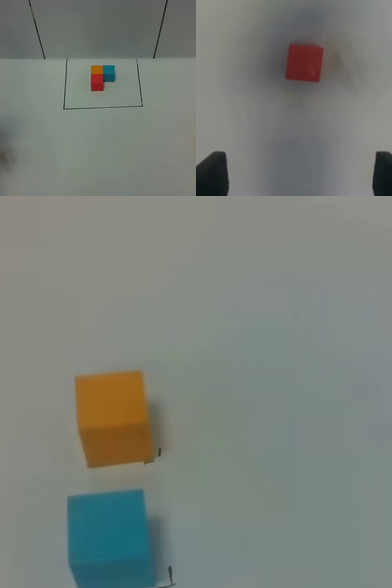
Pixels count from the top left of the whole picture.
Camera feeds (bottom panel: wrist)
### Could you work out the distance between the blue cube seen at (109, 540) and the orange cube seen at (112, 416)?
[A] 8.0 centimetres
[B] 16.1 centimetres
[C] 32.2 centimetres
A

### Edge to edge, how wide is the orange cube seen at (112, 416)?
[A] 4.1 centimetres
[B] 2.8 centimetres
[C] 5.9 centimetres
A

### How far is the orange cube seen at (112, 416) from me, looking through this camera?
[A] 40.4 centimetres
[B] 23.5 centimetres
A

